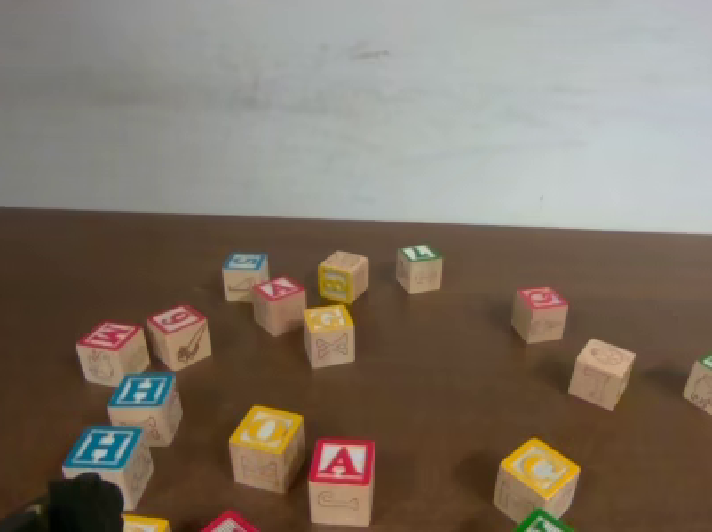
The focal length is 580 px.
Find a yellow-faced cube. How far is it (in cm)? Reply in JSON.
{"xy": [538, 474], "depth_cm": 28.6}
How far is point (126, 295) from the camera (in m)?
0.477
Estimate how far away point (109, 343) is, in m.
0.369
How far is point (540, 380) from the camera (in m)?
0.400
